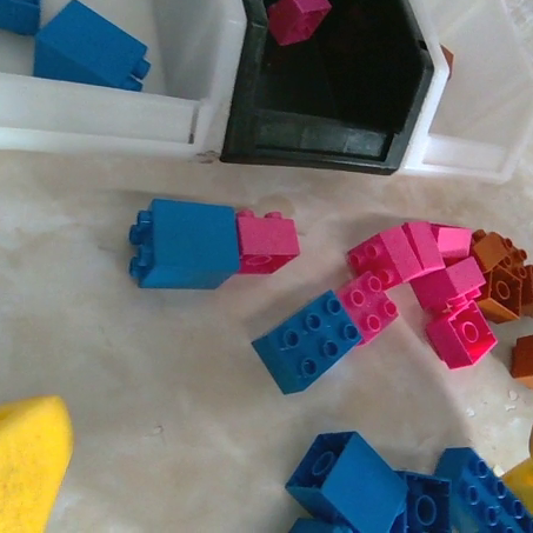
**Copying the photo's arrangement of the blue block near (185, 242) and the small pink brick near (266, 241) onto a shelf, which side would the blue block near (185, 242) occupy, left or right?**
left

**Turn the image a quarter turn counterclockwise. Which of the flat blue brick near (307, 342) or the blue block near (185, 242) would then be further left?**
the blue block

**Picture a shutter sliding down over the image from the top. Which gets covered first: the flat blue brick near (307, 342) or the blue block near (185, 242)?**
the blue block

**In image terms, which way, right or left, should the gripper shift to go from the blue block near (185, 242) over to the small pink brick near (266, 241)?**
right

